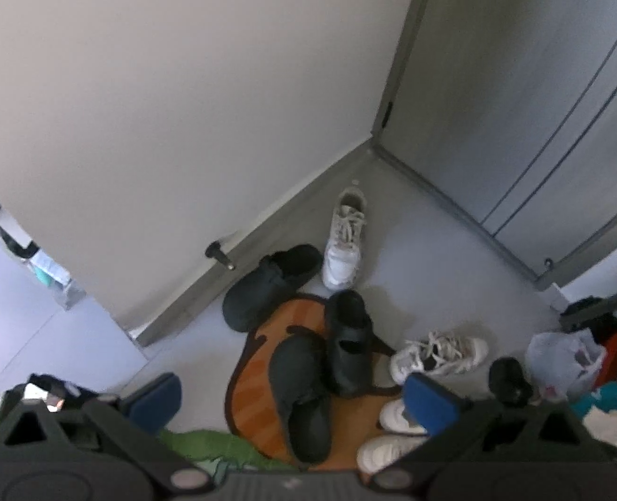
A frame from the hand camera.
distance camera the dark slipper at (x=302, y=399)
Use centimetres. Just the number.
65.8
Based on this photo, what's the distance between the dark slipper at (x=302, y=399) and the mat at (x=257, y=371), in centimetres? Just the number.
14.6
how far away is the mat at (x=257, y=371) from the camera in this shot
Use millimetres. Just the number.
756
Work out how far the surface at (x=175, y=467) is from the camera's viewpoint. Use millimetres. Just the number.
55
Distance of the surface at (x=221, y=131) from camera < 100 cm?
yes
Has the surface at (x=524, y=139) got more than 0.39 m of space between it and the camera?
yes
